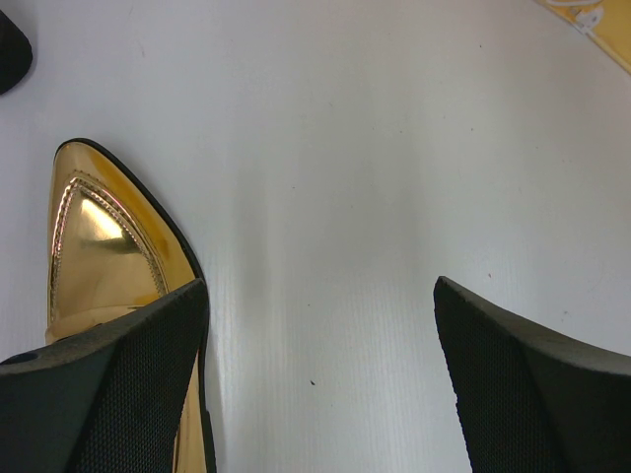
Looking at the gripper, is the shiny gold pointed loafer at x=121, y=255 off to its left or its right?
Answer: left
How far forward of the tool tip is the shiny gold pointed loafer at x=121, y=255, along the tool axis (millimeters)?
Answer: 77
